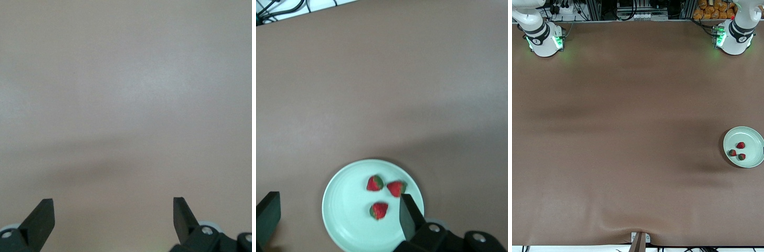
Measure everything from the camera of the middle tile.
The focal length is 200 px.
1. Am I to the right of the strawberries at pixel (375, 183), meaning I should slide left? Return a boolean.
False
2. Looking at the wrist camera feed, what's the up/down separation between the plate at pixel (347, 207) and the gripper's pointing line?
0.125 metres down
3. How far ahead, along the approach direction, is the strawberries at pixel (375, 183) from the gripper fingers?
0.219 metres
